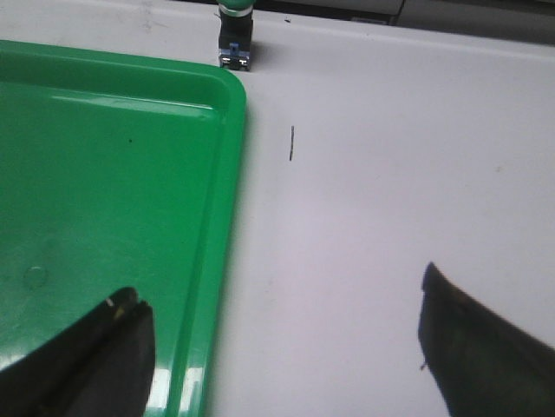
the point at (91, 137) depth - 362 millimeters
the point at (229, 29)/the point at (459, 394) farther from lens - The point at (229, 29)
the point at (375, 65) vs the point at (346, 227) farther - The point at (375, 65)
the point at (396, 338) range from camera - 307 millimeters
